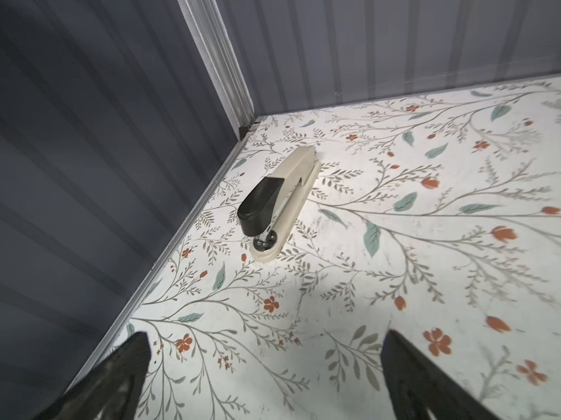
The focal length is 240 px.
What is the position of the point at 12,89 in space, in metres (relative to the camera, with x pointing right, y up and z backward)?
(-0.266, 0.112, -0.214)

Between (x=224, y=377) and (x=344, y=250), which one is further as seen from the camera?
(x=344, y=250)

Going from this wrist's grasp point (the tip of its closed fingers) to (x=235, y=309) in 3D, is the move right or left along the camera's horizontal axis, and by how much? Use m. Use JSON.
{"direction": "left", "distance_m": 0.037}

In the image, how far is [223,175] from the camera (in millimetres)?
382

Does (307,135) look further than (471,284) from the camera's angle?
Yes

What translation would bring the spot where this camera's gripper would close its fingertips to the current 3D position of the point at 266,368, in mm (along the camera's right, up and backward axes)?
(-5, -67, -92)

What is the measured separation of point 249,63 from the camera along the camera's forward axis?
470 millimetres

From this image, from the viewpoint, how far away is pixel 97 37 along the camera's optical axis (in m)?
0.28

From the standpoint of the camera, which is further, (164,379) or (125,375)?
(164,379)

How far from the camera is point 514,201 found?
0.721 feet

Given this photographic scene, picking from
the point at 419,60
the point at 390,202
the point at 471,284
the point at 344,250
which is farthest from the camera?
the point at 419,60

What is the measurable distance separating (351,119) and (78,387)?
398mm

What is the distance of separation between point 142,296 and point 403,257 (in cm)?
28.0

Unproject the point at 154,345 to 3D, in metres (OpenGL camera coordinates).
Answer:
(-0.125, -0.125, -0.223)

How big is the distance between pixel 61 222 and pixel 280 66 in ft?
1.38

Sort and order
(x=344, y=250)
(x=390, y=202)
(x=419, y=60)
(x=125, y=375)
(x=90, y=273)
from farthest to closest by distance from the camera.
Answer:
(x=419, y=60), (x=90, y=273), (x=390, y=202), (x=344, y=250), (x=125, y=375)

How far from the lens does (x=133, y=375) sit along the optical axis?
7.8cm

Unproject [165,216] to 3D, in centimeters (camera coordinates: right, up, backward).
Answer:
(-19.2, -1.1, -37.8)

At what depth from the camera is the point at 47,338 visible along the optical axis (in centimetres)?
25.3

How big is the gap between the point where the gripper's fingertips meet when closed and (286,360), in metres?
0.11

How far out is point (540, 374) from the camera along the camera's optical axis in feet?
0.49

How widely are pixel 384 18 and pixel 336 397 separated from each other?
444mm

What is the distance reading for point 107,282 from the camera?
1.003 ft

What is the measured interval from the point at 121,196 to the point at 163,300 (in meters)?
0.16

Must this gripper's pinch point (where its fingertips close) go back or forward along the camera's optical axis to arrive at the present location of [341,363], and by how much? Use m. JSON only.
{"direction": "forward", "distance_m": 0.081}

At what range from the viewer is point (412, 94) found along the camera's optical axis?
0.37 meters

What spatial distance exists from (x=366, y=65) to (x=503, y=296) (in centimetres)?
36.4
